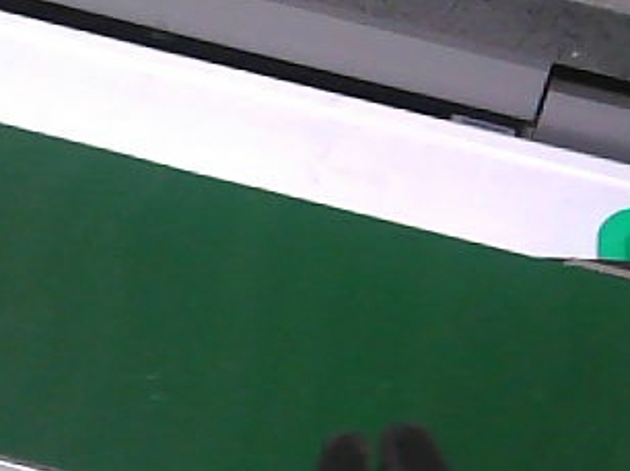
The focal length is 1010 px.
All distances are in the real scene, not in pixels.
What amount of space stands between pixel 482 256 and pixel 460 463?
0.100 meters

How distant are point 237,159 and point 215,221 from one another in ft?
0.463

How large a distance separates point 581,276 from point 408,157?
17.4cm

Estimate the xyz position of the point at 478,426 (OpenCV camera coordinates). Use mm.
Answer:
(54, 63, 332)

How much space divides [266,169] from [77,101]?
0.109 meters

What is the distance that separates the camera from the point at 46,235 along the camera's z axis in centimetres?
37.3

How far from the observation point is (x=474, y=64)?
563 millimetres

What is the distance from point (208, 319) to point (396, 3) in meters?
0.253

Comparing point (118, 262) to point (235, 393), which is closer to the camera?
point (235, 393)

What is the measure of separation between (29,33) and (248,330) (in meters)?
0.309

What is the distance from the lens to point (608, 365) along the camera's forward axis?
0.360m

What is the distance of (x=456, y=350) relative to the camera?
0.356 metres

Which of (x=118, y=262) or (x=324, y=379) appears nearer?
(x=324, y=379)

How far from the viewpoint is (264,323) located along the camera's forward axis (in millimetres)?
355

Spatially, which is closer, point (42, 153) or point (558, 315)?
point (558, 315)

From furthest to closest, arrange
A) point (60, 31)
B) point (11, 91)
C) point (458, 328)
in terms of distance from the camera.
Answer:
1. point (60, 31)
2. point (11, 91)
3. point (458, 328)

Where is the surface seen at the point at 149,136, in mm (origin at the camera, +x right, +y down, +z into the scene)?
(-86, -51, 532)

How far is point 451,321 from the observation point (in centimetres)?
36.7

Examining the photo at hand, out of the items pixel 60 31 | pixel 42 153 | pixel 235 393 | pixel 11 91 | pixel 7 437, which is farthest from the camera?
pixel 60 31

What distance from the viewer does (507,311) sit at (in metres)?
0.374

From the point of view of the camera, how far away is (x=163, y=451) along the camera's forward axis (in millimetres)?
311

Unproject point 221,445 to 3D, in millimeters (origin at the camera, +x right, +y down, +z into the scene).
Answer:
(-29, 65, 315)

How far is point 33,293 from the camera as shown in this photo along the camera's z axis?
352mm
